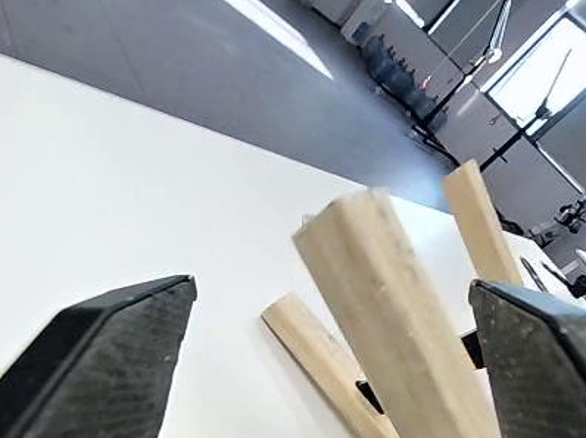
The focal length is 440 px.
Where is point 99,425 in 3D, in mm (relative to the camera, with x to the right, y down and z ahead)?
(-28, 31, 66)

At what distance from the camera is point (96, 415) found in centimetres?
6.6

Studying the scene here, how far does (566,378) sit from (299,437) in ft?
0.91

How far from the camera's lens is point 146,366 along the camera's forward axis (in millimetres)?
82

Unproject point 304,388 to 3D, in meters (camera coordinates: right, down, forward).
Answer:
(0.008, 0.131, 0.332)

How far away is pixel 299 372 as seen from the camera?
34.2 cm

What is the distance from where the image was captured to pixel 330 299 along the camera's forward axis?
0.11m

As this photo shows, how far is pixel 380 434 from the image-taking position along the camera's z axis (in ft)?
1.03

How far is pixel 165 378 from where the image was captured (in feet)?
0.30

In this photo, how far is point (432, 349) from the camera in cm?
10.4

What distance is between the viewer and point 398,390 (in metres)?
0.11

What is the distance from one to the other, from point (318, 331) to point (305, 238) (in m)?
0.26

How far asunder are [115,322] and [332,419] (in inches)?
11.58

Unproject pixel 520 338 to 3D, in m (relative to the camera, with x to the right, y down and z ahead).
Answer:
(0.039, 0.021, 0.072)

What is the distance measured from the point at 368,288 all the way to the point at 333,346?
0.26m

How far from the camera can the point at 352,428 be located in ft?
1.08
